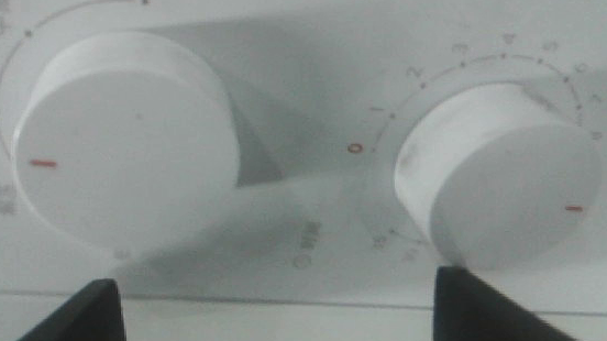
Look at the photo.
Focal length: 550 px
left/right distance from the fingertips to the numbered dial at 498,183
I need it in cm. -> 4.5 right
